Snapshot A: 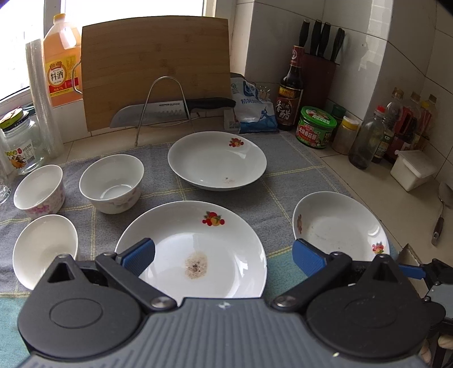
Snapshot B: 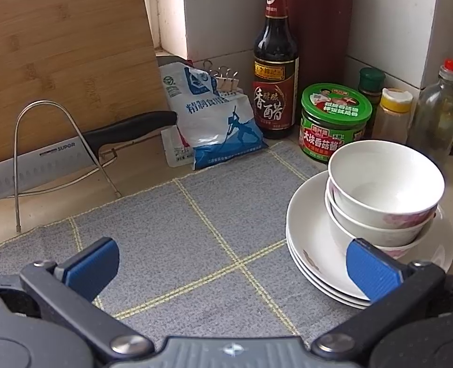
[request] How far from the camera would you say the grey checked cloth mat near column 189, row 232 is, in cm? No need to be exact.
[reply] 39 centimetres.
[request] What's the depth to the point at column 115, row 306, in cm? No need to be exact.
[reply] 31 centimetres.
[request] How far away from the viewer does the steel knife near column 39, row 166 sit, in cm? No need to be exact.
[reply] 37 centimetres.
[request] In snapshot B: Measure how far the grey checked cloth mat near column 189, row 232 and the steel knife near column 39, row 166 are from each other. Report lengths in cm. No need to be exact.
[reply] 19 centimetres.
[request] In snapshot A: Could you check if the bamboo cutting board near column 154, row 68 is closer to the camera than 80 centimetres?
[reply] Yes.
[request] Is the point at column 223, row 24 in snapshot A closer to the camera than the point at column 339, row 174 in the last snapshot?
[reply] No.
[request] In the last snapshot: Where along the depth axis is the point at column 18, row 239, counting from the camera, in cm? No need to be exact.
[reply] 37 centimetres.
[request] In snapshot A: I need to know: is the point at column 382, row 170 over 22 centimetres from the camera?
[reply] Yes.
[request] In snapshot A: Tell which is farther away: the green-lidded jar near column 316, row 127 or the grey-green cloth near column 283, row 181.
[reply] The green-lidded jar.
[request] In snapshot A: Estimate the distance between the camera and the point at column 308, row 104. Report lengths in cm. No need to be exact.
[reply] 53 centimetres.
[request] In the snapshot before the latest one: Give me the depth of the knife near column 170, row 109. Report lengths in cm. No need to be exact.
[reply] 43 centimetres.
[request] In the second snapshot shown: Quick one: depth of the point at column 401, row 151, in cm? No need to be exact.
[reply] 31 centimetres.
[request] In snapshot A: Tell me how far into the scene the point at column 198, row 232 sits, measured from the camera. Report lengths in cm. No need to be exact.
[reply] 27 centimetres.
